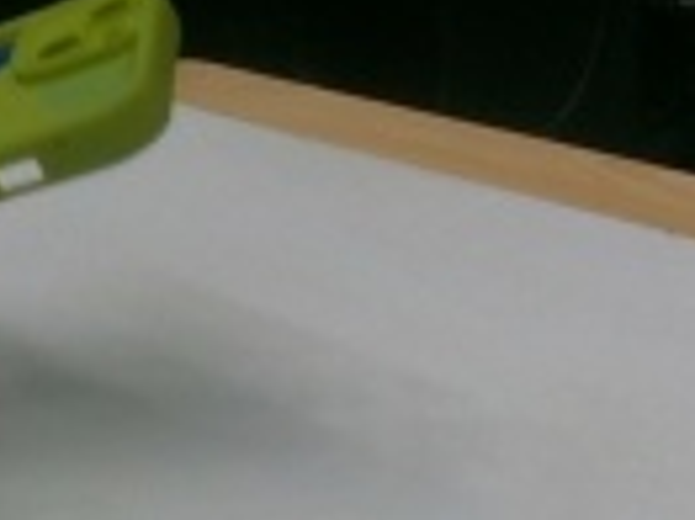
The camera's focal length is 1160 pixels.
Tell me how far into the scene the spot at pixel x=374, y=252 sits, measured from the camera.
Roughly 473 millimeters.
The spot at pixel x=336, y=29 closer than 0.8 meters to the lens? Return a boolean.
False
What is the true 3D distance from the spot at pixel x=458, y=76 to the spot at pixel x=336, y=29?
Close to 191 millimeters.
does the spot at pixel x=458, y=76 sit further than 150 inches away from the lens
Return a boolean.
False
